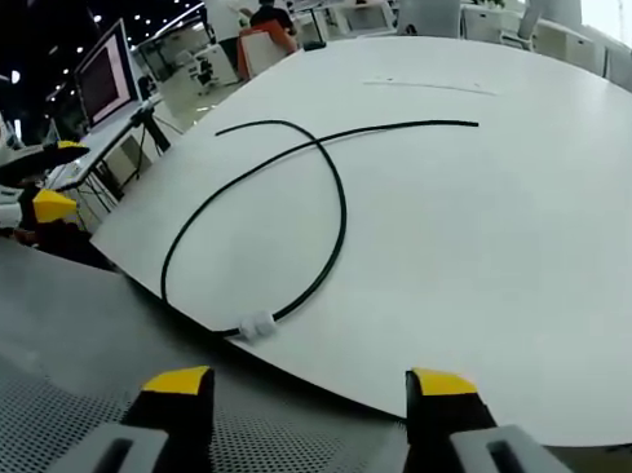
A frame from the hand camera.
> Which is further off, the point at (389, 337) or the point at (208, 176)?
That would be the point at (208, 176).
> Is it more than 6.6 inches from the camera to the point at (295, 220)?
yes
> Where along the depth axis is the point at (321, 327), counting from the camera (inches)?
8.8 inches from the camera.
